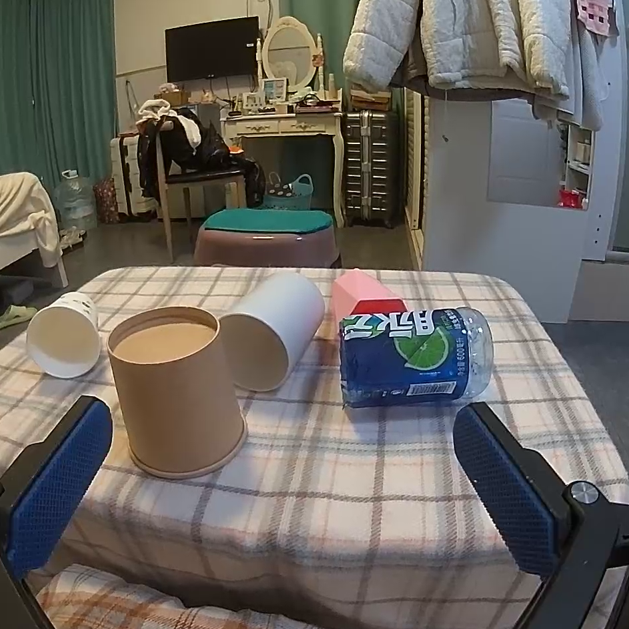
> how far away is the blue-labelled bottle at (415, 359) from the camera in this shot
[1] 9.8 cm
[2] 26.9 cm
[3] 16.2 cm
[2] 26.9 cm
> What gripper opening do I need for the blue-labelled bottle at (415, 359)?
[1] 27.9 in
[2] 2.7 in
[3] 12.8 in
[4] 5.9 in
[2] 2.7 in
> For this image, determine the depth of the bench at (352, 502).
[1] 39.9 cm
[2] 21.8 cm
[2] 21.8 cm
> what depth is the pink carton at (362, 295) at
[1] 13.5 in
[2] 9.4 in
[1] 13.5 in
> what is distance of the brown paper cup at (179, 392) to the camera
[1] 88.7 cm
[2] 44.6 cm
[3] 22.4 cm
[3] 22.4 cm
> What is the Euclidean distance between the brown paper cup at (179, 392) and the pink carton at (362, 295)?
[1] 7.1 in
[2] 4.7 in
[1] 7.1 in
